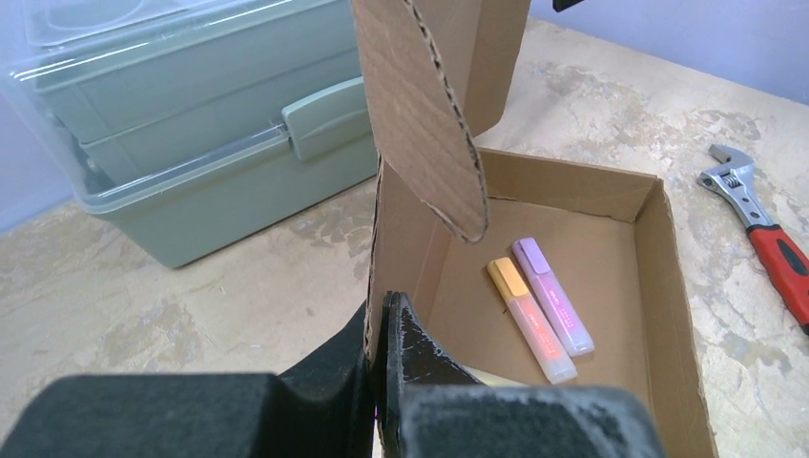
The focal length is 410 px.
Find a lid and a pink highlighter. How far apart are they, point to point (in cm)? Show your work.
Lid: pixel (436, 75), depth: about 7.6 cm
Pink highlighter: pixel (563, 317), depth: about 33.5 cm
Offset across the image: about 15.5 cm
Depth offset = 33.5 - 7.6 = 25.9 cm
Distance = sqrt(offset across the image^2 + depth offset^2) = sqrt(15.5^2 + 25.9^2) = 30.2 cm
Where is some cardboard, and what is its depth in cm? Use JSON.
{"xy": [593, 212], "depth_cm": 41.5}
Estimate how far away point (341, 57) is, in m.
0.371
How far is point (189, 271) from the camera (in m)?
0.406
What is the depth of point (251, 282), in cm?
39.4
